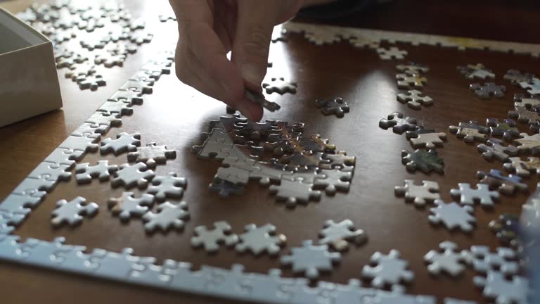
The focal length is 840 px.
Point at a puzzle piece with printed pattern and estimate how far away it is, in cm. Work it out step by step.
Position in the image: (502, 181)
Endpoints: (476, 174), (527, 188)
Size in the image = √((527 − 476)² + (188 − 174)²) = 53 px
Real size ≈ 2.8 cm
Distance = focal length × real size / size in the image = 840 × 2.8 / 53 = 44.4 cm
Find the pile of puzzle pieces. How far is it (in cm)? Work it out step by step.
Position in the image: (281, 162)
Endpoints: (194, 146), (351, 176)
Size in the image = √((351 − 194)² + (176 − 146)²) = 160 px
Real size ≈ 8.8 cm
Distance = focal length × real size / size in the image = 840 × 8.8 / 160 = 46.2 cm
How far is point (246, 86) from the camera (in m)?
0.490
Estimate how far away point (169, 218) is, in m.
0.419
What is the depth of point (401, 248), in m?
0.406
